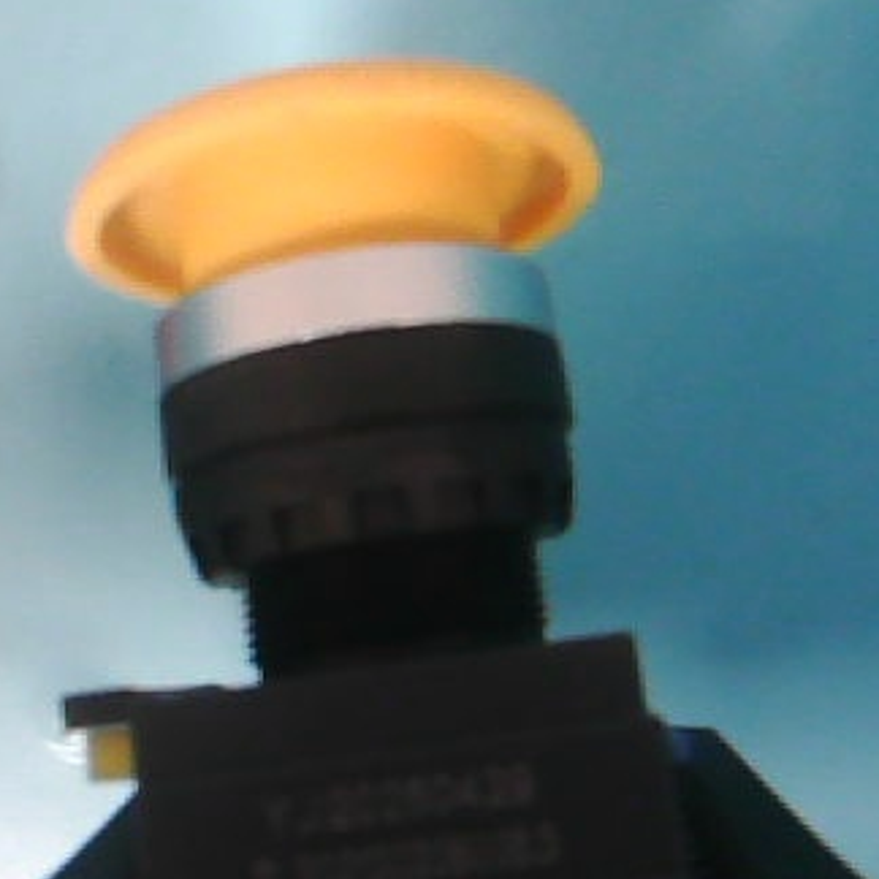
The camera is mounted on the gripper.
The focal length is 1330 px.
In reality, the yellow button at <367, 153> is 0.012 metres wide.
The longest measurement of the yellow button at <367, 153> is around 0.040 metres.
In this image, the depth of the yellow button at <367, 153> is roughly 0.098 metres.
